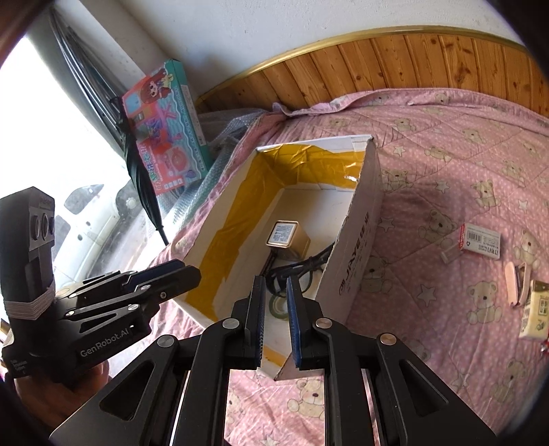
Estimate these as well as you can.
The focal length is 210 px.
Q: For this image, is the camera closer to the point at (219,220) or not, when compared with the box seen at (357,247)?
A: No
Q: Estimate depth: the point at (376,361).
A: 6.0 cm from the camera.
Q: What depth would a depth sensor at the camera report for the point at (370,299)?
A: It's roughly 24.8 cm from the lens.
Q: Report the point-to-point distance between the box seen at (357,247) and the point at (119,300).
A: They're about 22.8 cm apart.
